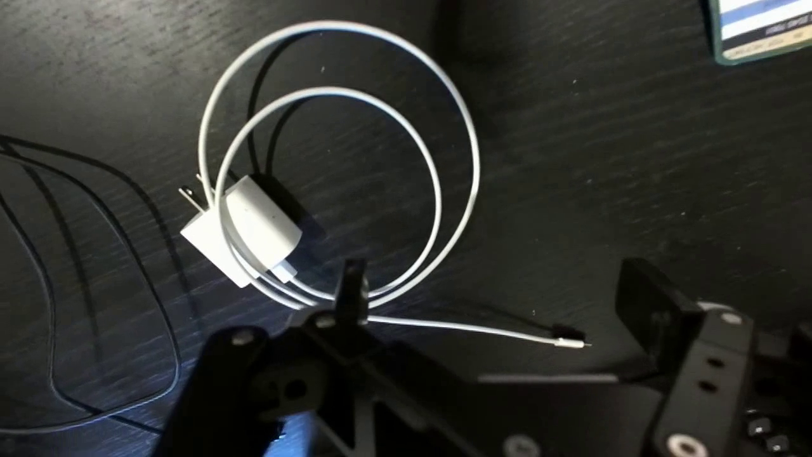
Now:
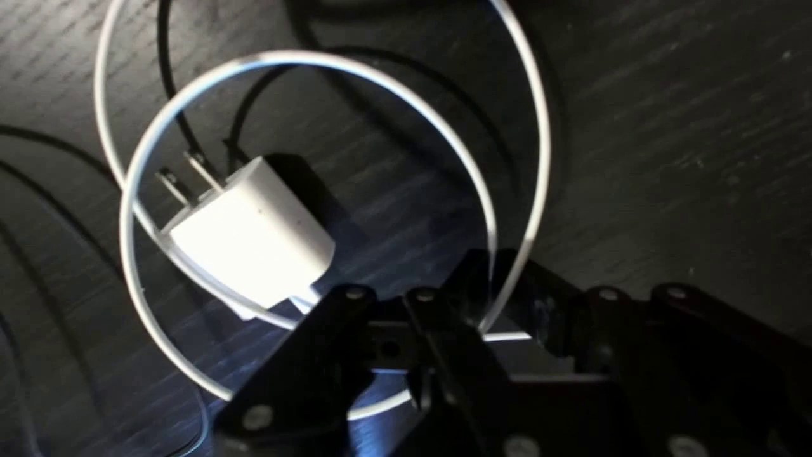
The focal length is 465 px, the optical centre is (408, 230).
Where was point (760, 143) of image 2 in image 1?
[575, 236]
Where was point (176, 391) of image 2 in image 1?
[158, 350]
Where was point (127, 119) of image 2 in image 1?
[163, 162]
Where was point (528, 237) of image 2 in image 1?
moved
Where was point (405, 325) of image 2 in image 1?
on the gripper
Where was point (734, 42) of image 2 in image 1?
[555, 172]
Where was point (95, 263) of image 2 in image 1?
[120, 251]
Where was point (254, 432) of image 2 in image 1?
on the gripper
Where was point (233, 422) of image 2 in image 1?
on the gripper
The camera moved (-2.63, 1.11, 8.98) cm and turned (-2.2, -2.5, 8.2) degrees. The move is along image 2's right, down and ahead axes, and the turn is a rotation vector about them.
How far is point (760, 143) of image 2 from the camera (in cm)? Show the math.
Same point in image 1: (575, 236)
Lens distortion: small
Without the rotation = (575, 236) rotated by (2.2, 2.5, -8.2) degrees = (596, 192)
Parallax in x = 596 - 760 = -164 px
Pixels from centre = 596 - 408 = 188 px
Depth = (focal length * move right - pixels from centre * move ahead) / parallax = (465 * (-2.63) - 188 * 8.98) / (-164) = (-1222.95 - 1688.24) / (-164) = -2911.19 / (-164) = 17.8 cm
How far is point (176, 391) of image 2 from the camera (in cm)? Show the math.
Same point in image 1: (158, 350)
Lens distortion: small
Without the rotation = (158, 350) rotated by (2.2, 2.5, -8.2) degrees = (204, 361)
Parallax in y = 361 - 391 = -30 px
Pixels from centre = 361 - 230 = 131 px
Depth = (focal length * move down - pixels from centre * move ahead) / parallax = (465 * 1.11 - 131 * 8.98) / (-30) = (516.15 - 1176.38) / (-30) = -660.23 / (-30) = 22.0 cm
